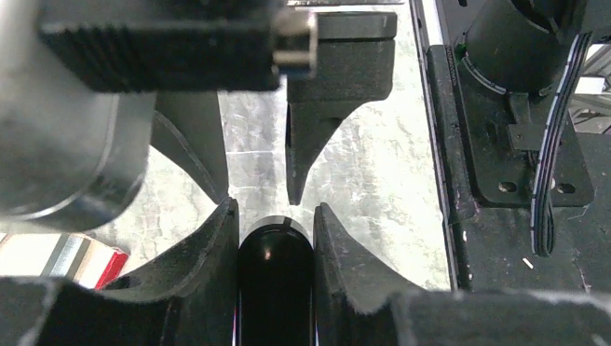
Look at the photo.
A straight line from the black base rail @ (556, 238) to the surface at (195, 304) would be 22.8 centimetres long.
Looking through the camera, the surface at (241, 261) is about 12.1 centimetres away.
Between the surface at (610, 210) and the surface at (205, 326), the object deeper in the scene is the surface at (610, 210).
From the lens, the black base rail @ (556, 238) is about 22.9 centimetres away.
The surface at (195, 304) lies at roughly 6.6 centimetres from the camera.
The distance between the camera and the surface at (493, 315) comes out to 3.4 centimetres.
